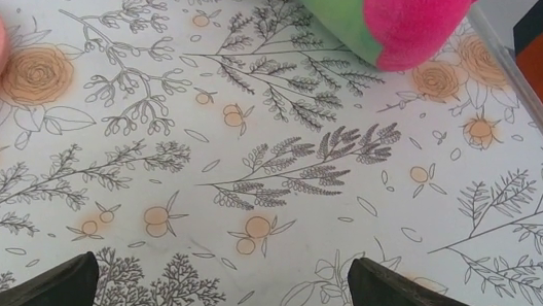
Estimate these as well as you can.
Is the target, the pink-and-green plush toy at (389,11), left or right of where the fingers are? right
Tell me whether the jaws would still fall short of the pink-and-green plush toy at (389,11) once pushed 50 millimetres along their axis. yes
